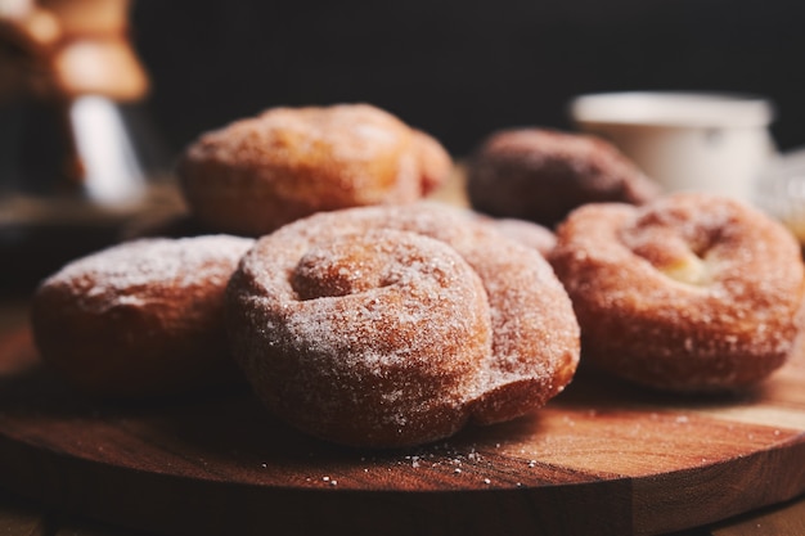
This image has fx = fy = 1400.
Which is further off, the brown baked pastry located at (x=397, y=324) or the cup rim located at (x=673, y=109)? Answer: Comparing the brown baked pastry located at (x=397, y=324) with the cup rim located at (x=673, y=109), the object at greater depth is the cup rim.
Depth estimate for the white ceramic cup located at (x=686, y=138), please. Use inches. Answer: In this image, the depth of the white ceramic cup located at (x=686, y=138) is roughly 22.2 inches.
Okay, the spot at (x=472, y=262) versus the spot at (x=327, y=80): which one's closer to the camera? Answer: Of the spot at (x=472, y=262) and the spot at (x=327, y=80), the lower depth value goes to the spot at (x=472, y=262).
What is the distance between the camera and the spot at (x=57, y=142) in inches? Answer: In camera coordinates, the spot at (x=57, y=142) has a depth of 22.3 inches.
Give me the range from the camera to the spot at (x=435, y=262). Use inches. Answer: The distance from the camera to the spot at (x=435, y=262) comes out to 15.0 inches.
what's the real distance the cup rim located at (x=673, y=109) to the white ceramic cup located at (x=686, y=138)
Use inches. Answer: The estimated distance from the white ceramic cup located at (x=686, y=138) to the cup rim located at (x=673, y=109) is 2.7 inches.
